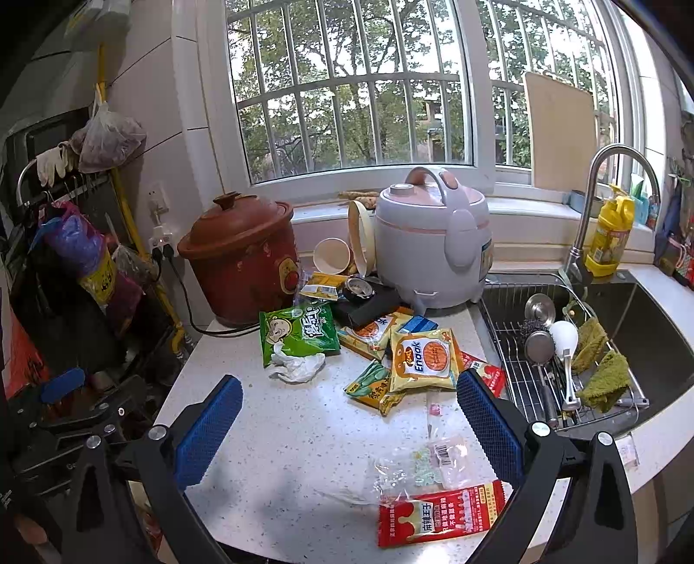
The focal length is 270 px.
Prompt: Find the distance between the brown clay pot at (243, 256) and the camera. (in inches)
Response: 16 inches, roughly.

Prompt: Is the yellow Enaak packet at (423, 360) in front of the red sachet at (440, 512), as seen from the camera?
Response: no

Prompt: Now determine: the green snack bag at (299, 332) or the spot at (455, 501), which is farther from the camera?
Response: The green snack bag at (299, 332), I'd say.

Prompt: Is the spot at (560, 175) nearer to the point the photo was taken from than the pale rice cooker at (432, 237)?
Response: no

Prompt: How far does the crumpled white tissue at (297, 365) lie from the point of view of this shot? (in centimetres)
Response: Maybe 37 centimetres.

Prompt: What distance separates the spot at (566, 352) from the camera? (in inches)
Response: The spot at (566, 352) sits about 15 inches away.

